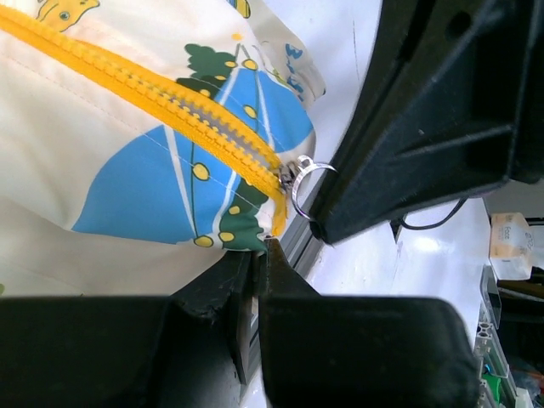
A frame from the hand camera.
Please compute the straight-line distance between the yellow zipper strip at (161,93) and the slider at (288,175). Answer: 5.5 cm
What is the direct line distance between the hem at (274,228) and the spot at pixel (444,123)? Answer: 7.5 cm
please estimate depth for the slider at (288,175) Answer: 13.1 cm
